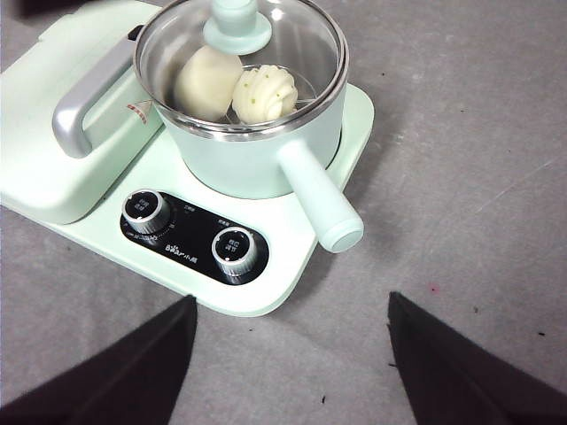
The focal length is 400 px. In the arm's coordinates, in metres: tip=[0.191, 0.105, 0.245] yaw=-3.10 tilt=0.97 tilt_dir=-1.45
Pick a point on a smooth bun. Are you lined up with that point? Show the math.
Smooth bun: pixel (205, 84)
Spot straight below the gripper: (322, 413)
Gap right in the picture ≈ -0.081 m
Gap up in the picture ≈ 0.223 m
Picture right, in the arm's axes = (cos(yaw), sin(yaw)) = (cos(-3.10), sin(-3.10)) = (-0.999, -0.042)
Picture up, in the arm's axes = (-sin(yaw), cos(yaw)) = (0.042, -0.999)
Move = gap right × picture right + gap up × picture up = -0.081 × (-0.999, -0.042) + 0.223 × (0.042, -0.999) = (0.090, -0.219) m
Goal = tip + move = (0.191, 0.105) + (0.090, -0.219) = (0.281, -0.114) m
Length of the move = √(0.090² + (-0.219)²) = 0.237 m
Lined up (within 0.02 m)? 0.237 ≥ 0.02, so no
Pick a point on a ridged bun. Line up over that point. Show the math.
Ridged bun: pixel (263, 93)
Spot straight below the gripper: (322, 413)
Gap right in the picture ≈ -0.034 m
Gap up in the picture ≈ 0.215 m
Picture right, in the arm's axes = (cos(yaw), sin(yaw)) = (cos(-3.10), sin(-3.10)) = (-0.999, -0.042)
Picture up, in the arm's axes = (-sin(yaw), cos(yaw)) = (0.042, -0.999)
Move = gap right × picture right + gap up × picture up = -0.034 × (-0.999, -0.042) + 0.215 × (0.042, -0.999) = (0.043, -0.213) m
Goal = tip + move = (0.191, 0.105) + (0.043, -0.213) = (0.234, -0.108) m
Length of the move = √(0.043² + (-0.213)²) = 0.217 m
Lined up to begin with (within 0.02 m)? 0.217 ≥ 0.02, so no
